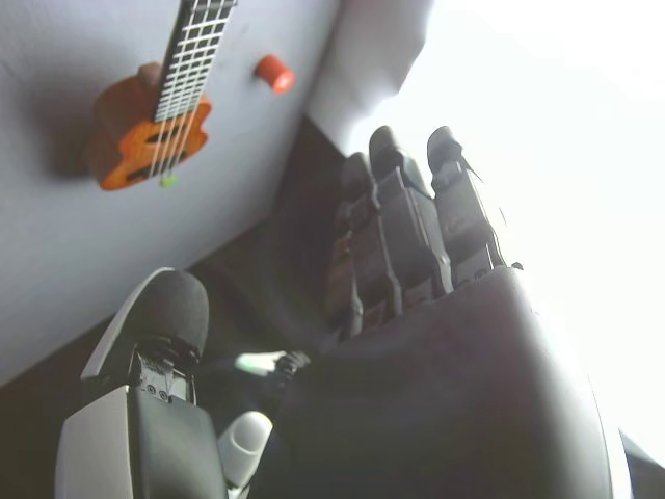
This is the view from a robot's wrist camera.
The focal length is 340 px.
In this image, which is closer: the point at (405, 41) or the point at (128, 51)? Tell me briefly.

The point at (128, 51) is nearer.

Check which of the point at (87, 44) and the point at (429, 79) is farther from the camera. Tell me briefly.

The point at (429, 79) lies farther out.

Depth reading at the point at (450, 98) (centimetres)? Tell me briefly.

43.1 centimeters or so.

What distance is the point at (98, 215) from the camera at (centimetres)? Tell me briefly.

Approximately 39.9 centimeters.

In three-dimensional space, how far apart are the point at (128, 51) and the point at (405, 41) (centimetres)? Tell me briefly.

Just about 28.5 centimeters.

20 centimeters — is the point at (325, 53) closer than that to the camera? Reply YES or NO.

NO.

